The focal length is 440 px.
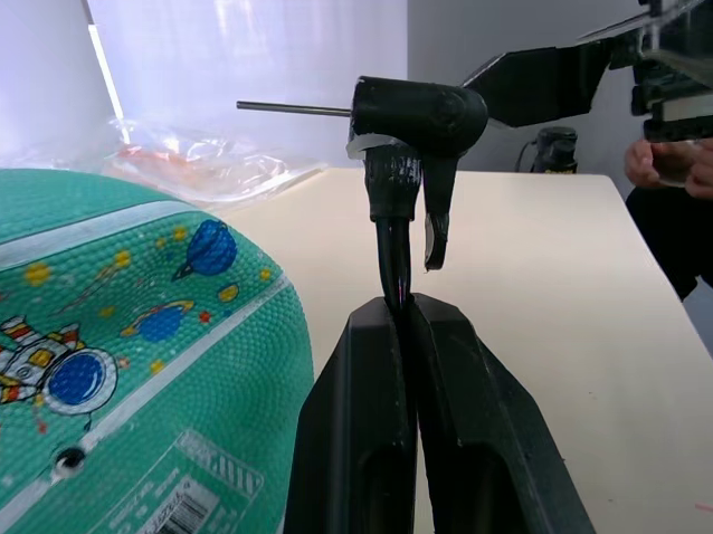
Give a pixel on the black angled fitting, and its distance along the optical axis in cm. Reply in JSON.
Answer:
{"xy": [417, 110], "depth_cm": 9.2}

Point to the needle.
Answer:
(295,107)

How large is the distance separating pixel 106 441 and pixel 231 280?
0.061m

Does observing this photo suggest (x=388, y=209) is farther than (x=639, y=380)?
No

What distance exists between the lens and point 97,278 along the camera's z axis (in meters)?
0.117

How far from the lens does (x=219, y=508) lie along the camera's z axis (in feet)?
0.439

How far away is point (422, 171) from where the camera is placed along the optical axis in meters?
0.095

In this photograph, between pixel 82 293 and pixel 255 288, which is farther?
pixel 255 288

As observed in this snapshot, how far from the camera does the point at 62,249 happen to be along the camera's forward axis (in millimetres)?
109

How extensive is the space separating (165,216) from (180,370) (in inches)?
1.98

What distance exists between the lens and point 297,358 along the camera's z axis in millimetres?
163

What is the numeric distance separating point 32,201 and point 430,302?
110 millimetres

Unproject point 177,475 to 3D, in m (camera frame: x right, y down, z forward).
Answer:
(-0.055, 0.064, 0.133)

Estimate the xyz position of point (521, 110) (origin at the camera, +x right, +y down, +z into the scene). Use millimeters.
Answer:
(60, -57, 157)

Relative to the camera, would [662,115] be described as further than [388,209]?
Yes

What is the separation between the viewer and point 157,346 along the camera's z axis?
138mm

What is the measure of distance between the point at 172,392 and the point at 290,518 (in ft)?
0.322

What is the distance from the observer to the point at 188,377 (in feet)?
0.469

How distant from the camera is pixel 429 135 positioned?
0.301 ft
